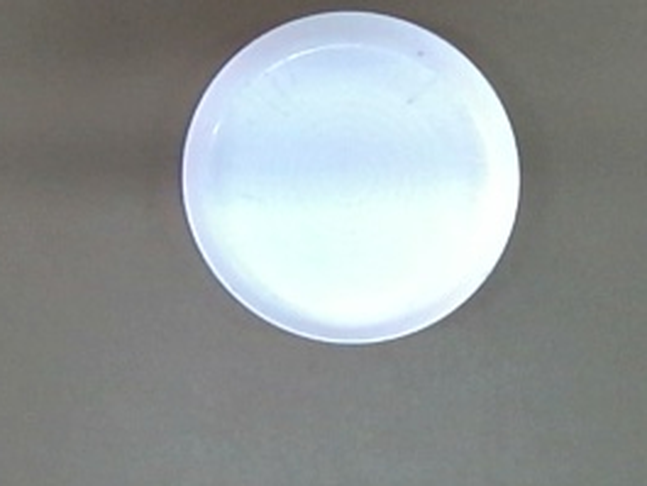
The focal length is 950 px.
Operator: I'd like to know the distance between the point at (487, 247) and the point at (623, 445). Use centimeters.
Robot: 13.0 cm
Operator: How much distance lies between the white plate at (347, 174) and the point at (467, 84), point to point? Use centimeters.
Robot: 8.4 cm
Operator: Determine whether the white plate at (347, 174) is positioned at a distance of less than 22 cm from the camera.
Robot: no
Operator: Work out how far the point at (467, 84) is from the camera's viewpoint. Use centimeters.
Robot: 53.3 cm
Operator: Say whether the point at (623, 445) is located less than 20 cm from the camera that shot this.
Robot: no
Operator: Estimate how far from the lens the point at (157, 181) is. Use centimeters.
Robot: 53.3 cm
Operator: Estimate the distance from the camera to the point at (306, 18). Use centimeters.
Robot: 52.8 cm
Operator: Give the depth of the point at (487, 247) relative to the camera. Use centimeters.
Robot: 52.5 cm
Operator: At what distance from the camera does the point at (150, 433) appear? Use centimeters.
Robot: 52.2 cm
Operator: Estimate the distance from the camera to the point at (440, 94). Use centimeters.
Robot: 53.7 cm
